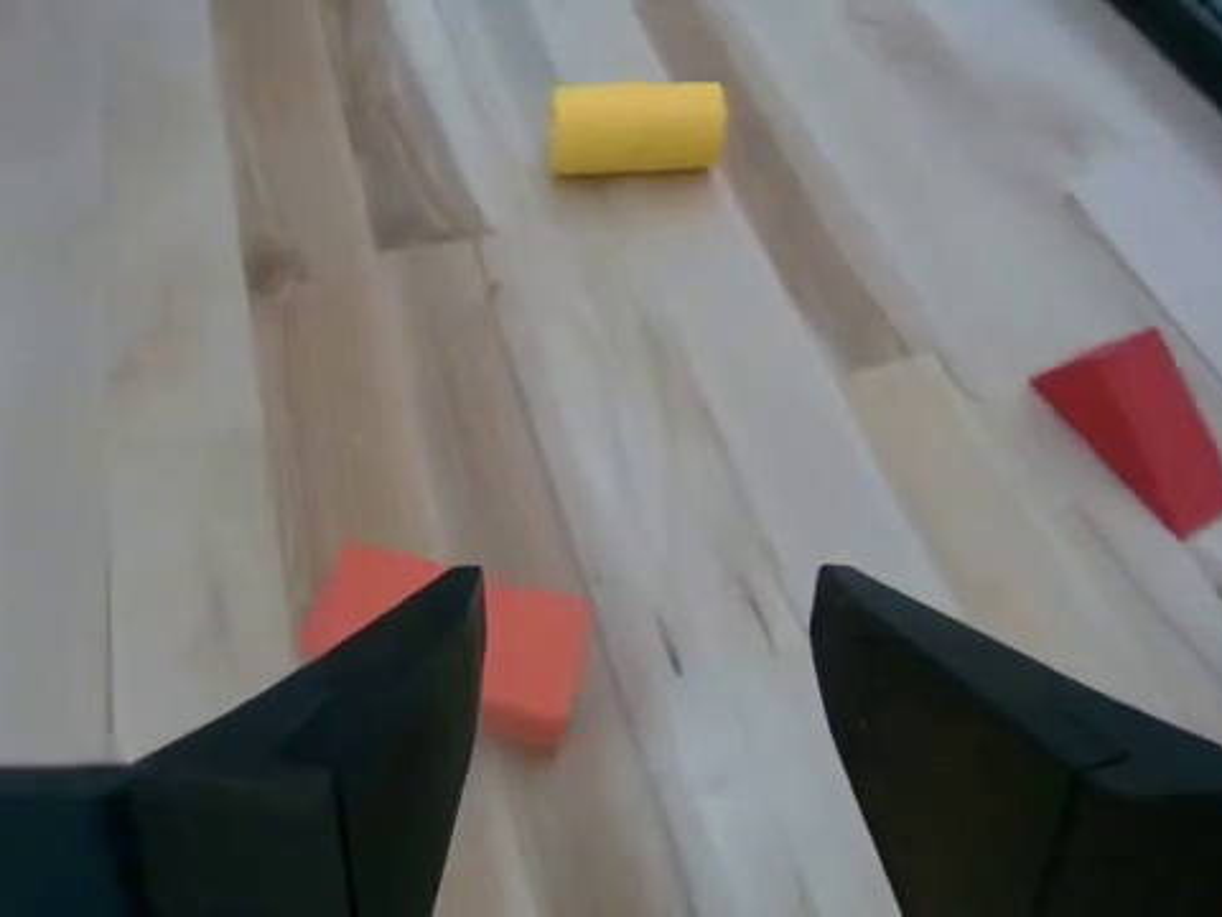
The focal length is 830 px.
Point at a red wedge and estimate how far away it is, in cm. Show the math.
Pixel: (1139, 424)
Opposite edges: (1091, 351), (1191, 537)
Apparent size = √((1191 - 1091)² + (537 - 351)²) = 211 px
Physical size ≈ 6.3 cm
Distance = focal length × physical size / apparent size = 830 × 6.3 / 211 = 24.8 cm
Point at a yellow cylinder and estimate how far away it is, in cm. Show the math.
Pixel: (640, 128)
Opposite edges: (551, 129), (726, 129)
Apparent size = 726 - 551 = 175 px
Physical size ≈ 6.2 cm
Distance = focal length × physical size / apparent size = 830 × 6.2 / 175 = 29.4 cm
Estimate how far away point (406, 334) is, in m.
0.264
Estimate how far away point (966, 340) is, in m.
0.276
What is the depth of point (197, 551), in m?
0.223
